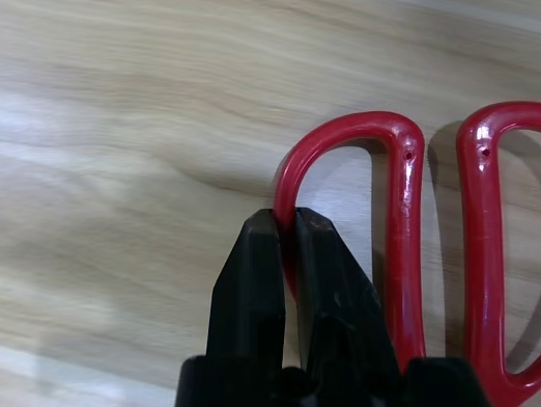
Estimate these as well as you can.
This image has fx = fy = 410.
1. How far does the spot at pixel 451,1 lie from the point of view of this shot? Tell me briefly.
Close to 129 millimetres.
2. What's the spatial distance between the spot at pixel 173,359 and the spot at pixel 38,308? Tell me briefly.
Best guess: 47 millimetres.
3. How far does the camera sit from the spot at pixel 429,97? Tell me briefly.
About 129 millimetres.
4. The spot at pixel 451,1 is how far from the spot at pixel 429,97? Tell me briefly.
About 31 millimetres, straight-line.
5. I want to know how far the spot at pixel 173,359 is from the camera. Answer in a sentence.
It's about 127 millimetres away.
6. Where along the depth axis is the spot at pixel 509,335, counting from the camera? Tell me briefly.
127 millimetres.
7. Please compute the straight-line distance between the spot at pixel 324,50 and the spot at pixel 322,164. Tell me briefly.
roughly 36 millimetres
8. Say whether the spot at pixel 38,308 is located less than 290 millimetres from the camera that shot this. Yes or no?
yes
